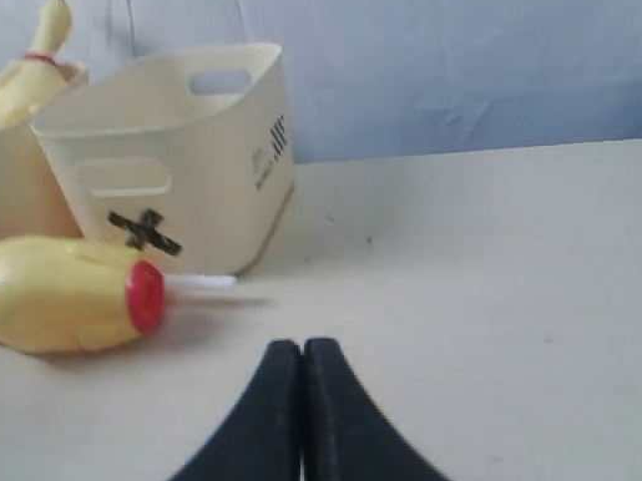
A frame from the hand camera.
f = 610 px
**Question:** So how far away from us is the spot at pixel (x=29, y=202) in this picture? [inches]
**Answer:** Looks like 21.0 in.

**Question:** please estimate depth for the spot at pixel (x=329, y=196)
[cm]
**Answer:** Depth: 63.2 cm.

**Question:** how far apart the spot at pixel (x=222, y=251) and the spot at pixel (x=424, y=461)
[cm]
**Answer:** I'd say 44.2 cm.

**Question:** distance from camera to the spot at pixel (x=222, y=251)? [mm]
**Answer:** 507 mm from the camera.

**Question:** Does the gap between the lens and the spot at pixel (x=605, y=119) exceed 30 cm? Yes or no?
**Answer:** yes

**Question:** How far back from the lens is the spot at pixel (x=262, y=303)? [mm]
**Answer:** It's roughly 490 mm from the lens.

